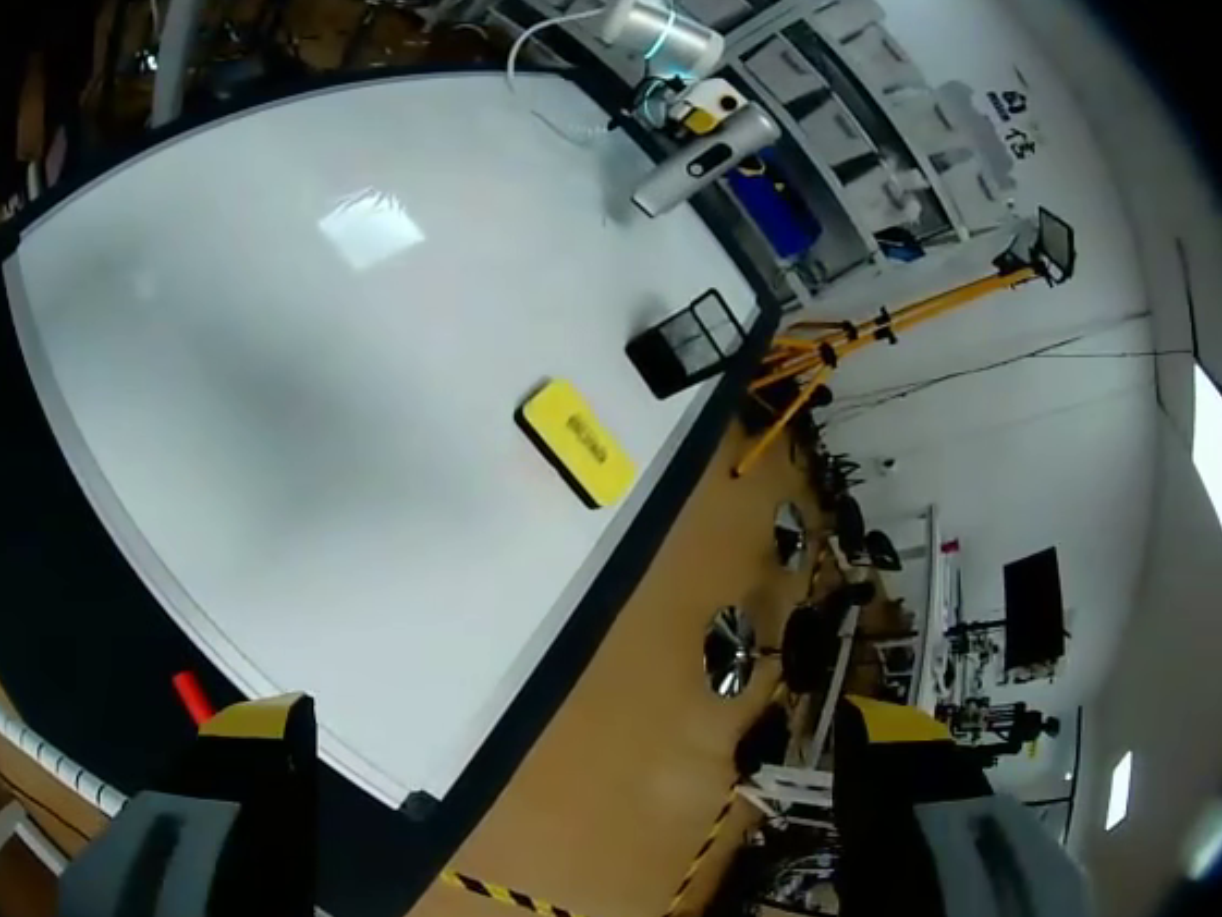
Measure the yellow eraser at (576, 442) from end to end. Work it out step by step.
Actual size ≈ 11.0 cm
Edge pixels: (537, 393), (620, 497)
Size in the image = √((620 − 537)² + (497 − 393)²) = 133 px
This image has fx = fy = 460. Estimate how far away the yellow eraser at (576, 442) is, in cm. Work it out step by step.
Depth = focal length × actual size / size in the image = 460 × 11.0 / 133 = 38.0 cm
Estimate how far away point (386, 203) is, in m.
0.32
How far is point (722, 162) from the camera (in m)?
0.36
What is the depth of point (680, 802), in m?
1.42
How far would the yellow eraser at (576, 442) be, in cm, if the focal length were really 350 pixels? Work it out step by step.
Depth = focal length × actual size / size in the image = 350 × 11.0 / 133 = 28.9 cm
